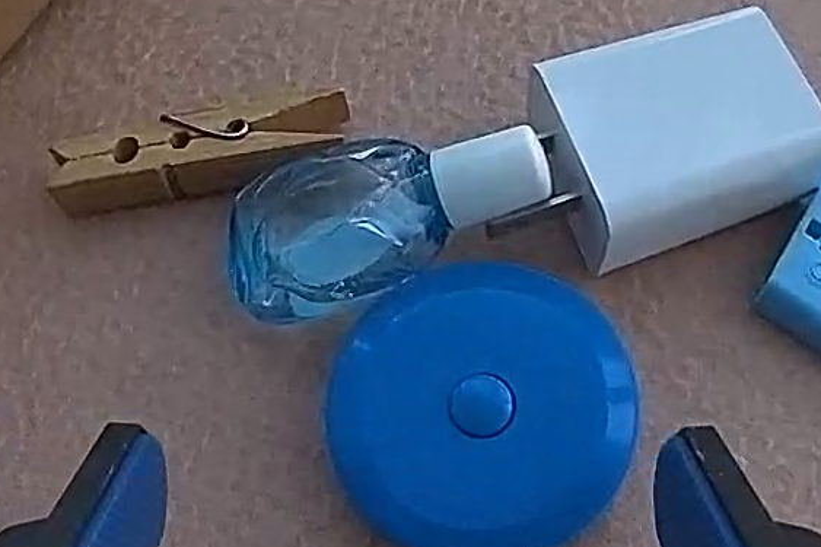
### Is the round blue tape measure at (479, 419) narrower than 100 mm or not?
Yep

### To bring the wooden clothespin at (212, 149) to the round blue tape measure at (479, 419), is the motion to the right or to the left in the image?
right

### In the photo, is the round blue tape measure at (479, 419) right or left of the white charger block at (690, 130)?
left

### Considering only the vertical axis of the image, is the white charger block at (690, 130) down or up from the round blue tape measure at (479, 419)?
up

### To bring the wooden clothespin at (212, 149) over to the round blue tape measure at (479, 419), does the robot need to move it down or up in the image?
down

